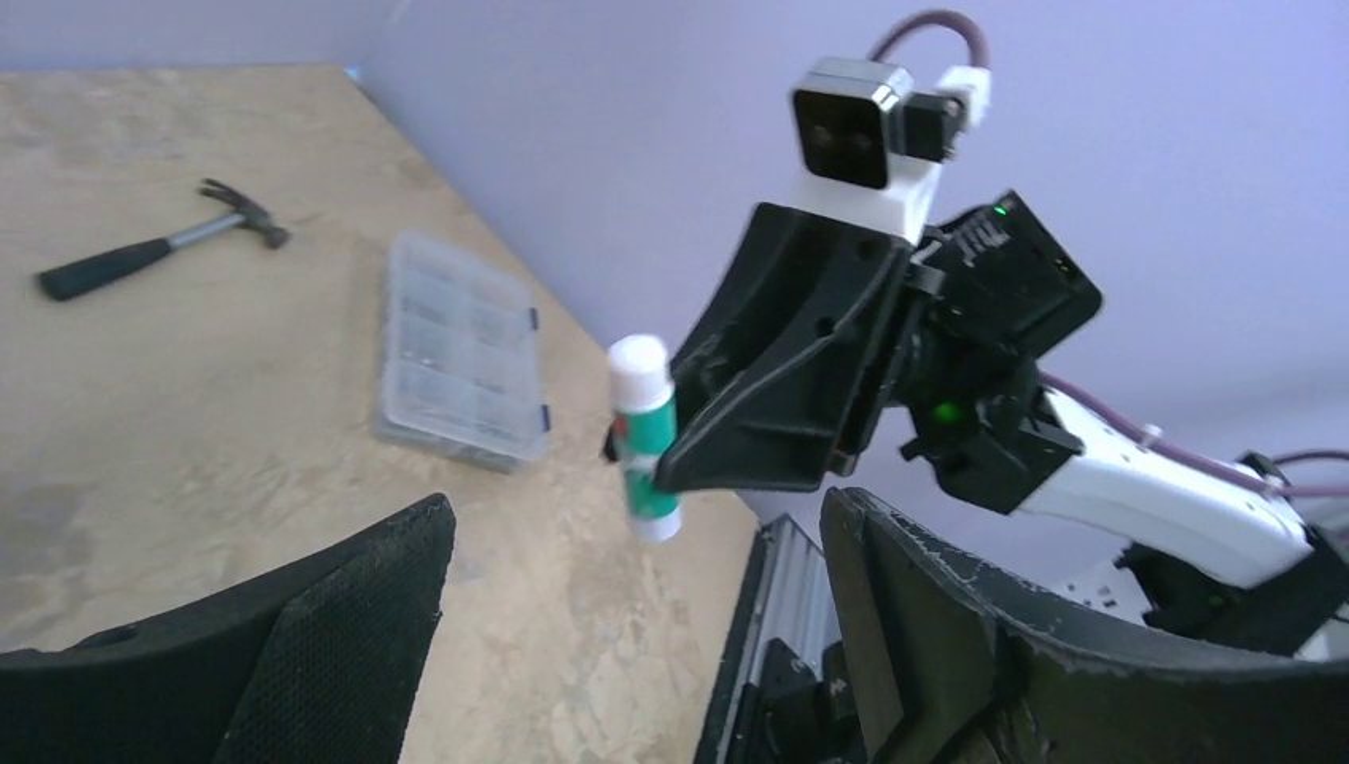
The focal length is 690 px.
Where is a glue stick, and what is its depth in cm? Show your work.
Pixel: (638, 357)
Endpoints: (614, 441), (674, 436)
Size in pixels = √((674 - 614)² + (441 - 436)²) = 60 px
True size ≈ 1.9 cm
Distance = focal length × true size / size in pixels = 690 × 1.9 / 60 = 21.9 cm
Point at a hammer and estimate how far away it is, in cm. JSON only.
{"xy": [72, 279], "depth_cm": 40.4}
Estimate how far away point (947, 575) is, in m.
0.095
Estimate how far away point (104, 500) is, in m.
0.361
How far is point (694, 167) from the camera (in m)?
0.724
